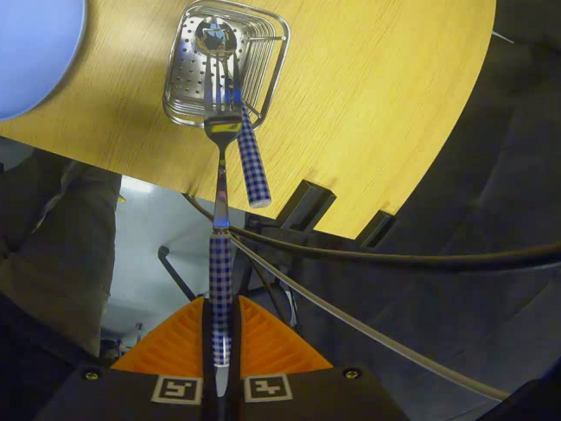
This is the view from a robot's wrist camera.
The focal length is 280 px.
Input: What's the distance to the fork at 221,214 from the camera position? A rough figure will do. Don't use digits.
Output: one hundred forty-seven millimetres
Input: What's the distance to pixel 52,12 from the camera position? A rough figure will do. Don't use digits.
Output: one hundred thirty-four millimetres
Input: What's the distance to the spoon at 251,162 from the camera position? A rough figure will do. Don't use digits.
Output: one hundred seventy-seven millimetres
Input: What's the distance to pixel 210,145 from the camera position? A rough figure will do. Don't use digits.
Output: three hundred seven millimetres
Input: What's the distance to pixel 404,49 from the camera position? A rough figure will do. Don't use digits.
Output: three hundred millimetres
